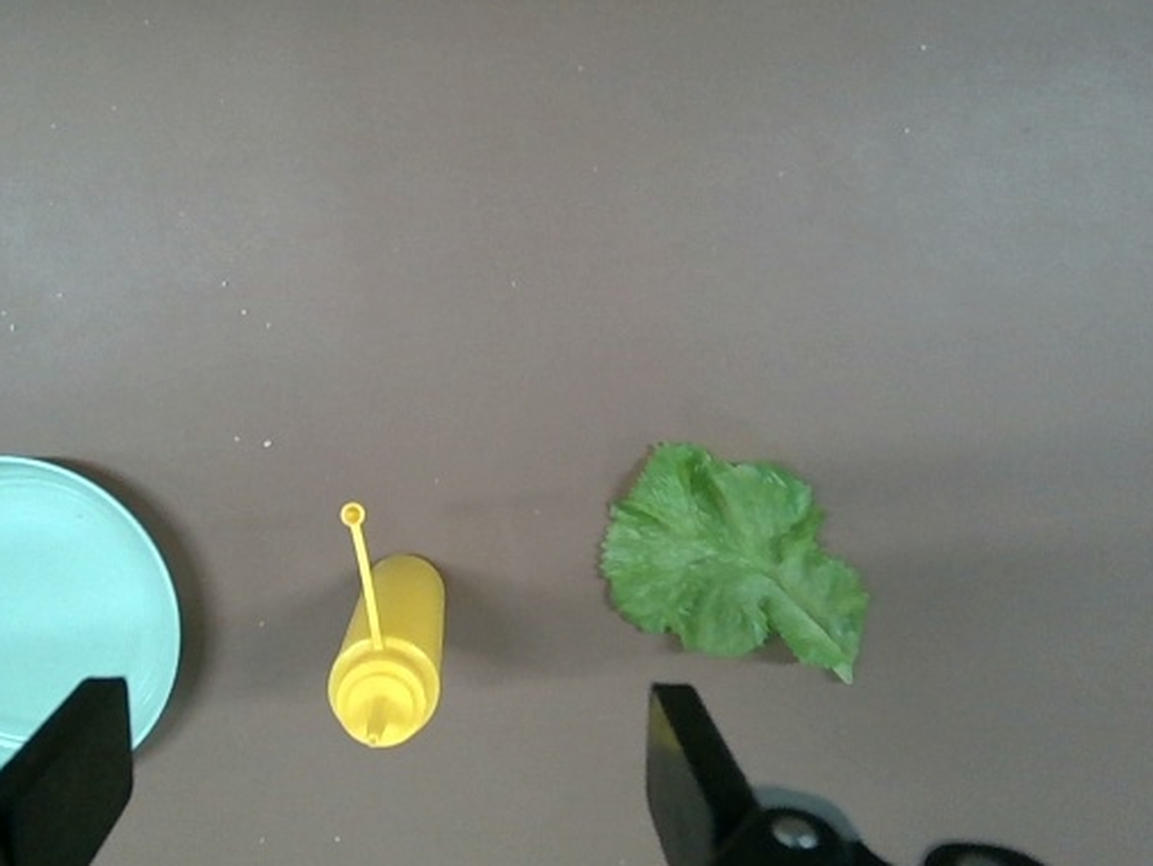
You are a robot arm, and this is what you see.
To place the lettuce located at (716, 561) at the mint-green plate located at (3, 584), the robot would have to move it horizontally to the left in the image.
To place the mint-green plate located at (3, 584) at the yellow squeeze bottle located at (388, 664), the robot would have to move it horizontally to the right in the image.
